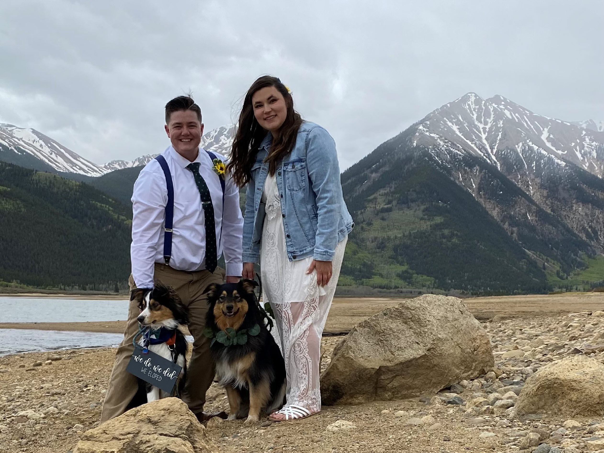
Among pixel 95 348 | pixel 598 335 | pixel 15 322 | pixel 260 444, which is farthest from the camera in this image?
pixel 15 322

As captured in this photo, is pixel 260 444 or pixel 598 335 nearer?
pixel 260 444

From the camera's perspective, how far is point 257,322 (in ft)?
15.5

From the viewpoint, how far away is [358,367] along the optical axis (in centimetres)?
503

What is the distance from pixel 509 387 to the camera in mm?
4688

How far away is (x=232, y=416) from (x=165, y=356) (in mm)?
992

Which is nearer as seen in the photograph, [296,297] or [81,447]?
[81,447]

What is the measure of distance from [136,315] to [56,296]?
2926 inches

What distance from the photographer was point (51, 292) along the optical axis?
79188 mm

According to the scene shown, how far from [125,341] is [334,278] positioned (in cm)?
189

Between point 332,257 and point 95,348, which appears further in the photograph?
point 95,348

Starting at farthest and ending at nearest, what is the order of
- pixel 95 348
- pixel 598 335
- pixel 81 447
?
pixel 95 348 → pixel 598 335 → pixel 81 447

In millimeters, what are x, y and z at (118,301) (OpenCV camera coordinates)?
(-20141, 8180, 57594)

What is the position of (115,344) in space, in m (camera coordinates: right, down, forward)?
(-5.65, 3.60, 15.95)

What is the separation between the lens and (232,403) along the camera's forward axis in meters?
4.86

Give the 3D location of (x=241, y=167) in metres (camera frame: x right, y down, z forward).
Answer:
(-0.54, -0.53, 4.74)

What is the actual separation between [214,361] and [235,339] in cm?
39

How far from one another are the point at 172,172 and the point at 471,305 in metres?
31.8

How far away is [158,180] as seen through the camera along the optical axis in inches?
177

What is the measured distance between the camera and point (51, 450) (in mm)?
4520

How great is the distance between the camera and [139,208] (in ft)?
14.5

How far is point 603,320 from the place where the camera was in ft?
27.1

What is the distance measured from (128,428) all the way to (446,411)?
2549mm
